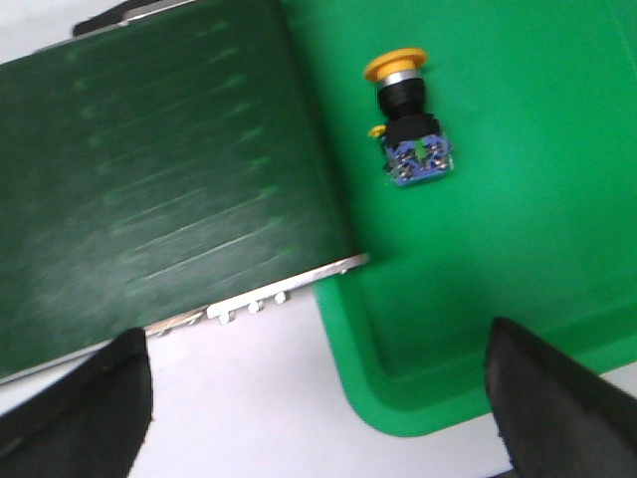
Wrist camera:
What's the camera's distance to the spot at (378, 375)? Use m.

0.287 metres.

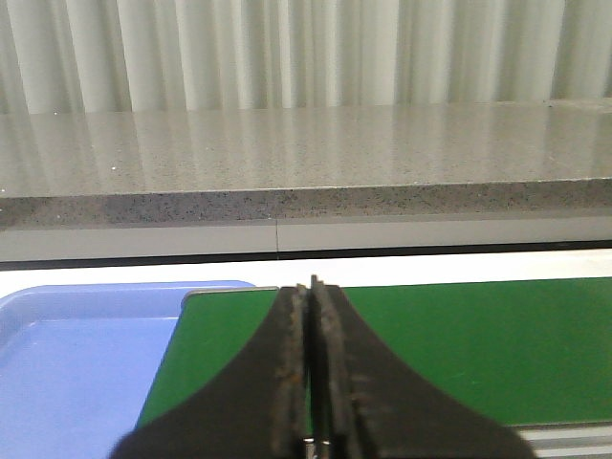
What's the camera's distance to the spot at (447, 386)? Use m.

0.285 metres.

